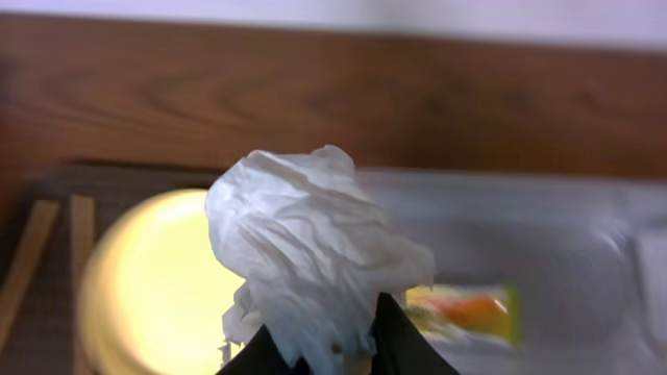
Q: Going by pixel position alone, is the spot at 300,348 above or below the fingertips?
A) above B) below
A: B
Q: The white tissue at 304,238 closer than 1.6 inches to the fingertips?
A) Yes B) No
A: A
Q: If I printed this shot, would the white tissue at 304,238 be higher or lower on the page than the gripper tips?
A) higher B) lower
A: A
